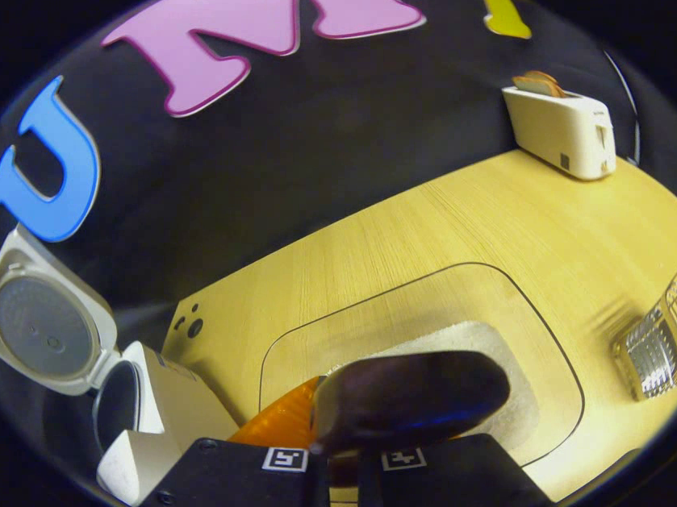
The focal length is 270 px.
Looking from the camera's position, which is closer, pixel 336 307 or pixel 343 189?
pixel 336 307

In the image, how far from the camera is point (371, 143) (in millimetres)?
371

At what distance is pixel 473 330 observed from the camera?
0.721 ft

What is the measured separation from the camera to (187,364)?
0.418m

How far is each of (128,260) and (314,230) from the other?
0.398 m

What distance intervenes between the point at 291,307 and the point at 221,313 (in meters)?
0.188

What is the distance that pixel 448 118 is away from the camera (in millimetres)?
350

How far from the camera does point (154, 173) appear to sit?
11.66 inches

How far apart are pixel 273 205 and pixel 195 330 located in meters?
0.355

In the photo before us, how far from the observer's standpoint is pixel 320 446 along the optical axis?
0.070m

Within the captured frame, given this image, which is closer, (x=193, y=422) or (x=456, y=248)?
(x=193, y=422)

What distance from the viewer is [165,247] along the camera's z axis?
0.420 meters

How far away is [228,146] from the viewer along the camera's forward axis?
312mm

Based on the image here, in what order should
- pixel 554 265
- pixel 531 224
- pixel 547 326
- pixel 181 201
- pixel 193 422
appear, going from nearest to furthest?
pixel 193 422 → pixel 547 326 → pixel 554 265 → pixel 531 224 → pixel 181 201

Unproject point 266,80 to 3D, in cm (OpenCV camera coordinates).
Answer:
(-8.8, -25.1, 24.8)

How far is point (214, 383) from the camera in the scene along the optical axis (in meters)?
0.353

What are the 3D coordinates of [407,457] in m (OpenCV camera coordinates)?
(0.024, 0.077, 0.058)

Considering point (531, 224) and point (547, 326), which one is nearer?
point (547, 326)

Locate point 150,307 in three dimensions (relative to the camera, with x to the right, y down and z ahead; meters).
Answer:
(-0.496, 0.152, 0.537)

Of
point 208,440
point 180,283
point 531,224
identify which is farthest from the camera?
point 180,283

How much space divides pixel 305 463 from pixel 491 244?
1.134 feet

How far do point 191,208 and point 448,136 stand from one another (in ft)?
1.491

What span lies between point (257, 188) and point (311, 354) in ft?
0.970
